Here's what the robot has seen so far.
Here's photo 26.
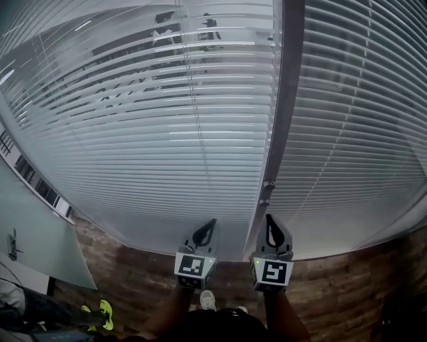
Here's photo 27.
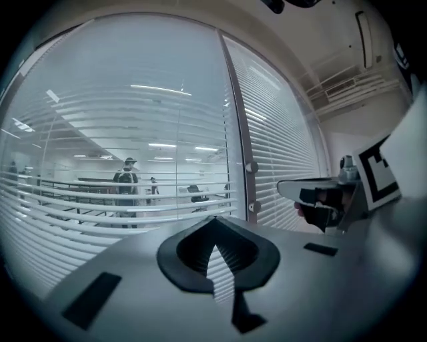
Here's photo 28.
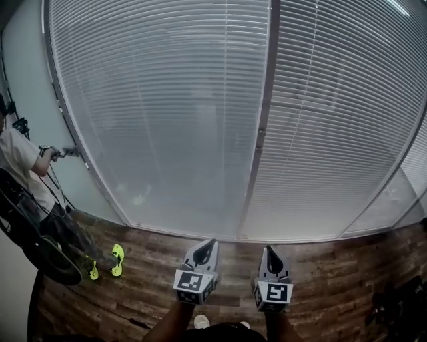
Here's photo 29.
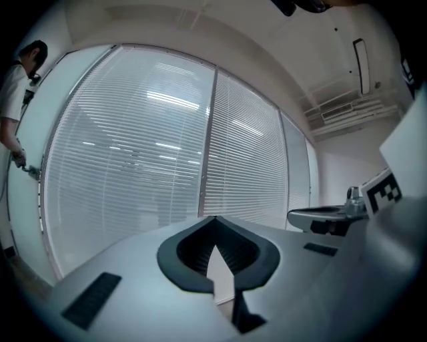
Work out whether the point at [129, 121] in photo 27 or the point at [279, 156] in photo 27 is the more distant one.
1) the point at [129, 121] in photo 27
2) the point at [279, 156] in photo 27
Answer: 2
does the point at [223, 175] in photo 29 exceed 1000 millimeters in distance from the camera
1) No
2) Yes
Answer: 1
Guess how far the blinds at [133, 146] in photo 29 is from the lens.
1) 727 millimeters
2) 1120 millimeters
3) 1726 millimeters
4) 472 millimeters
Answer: 4
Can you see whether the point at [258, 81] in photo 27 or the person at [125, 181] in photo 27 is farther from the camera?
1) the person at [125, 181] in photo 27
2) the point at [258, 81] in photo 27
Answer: 2
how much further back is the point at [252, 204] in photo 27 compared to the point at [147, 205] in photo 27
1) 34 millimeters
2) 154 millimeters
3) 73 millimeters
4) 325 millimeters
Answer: 3
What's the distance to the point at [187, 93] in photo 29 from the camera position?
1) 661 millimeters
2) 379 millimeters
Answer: 1
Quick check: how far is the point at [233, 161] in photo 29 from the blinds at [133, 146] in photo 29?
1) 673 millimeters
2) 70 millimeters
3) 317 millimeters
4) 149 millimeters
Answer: 1
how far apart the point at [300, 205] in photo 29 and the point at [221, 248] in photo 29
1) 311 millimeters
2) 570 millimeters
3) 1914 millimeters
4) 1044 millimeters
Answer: 3
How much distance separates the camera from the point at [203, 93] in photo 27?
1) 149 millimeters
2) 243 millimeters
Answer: 2
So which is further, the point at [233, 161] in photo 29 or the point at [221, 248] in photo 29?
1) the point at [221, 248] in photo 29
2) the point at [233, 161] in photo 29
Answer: 2
